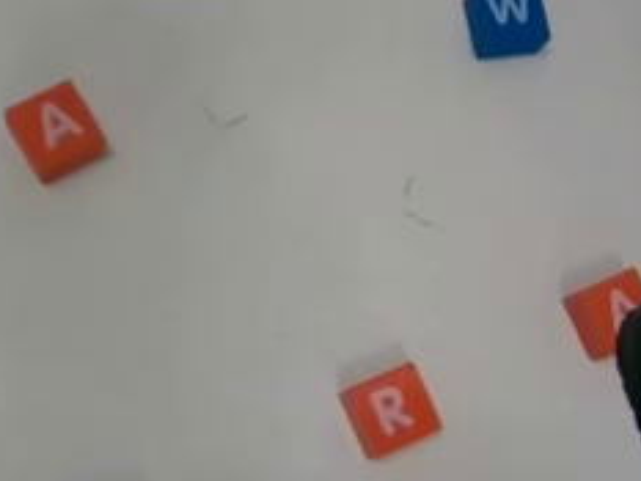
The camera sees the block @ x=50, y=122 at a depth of 34.7 cm.
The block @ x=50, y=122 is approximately 3.0 cm in width.
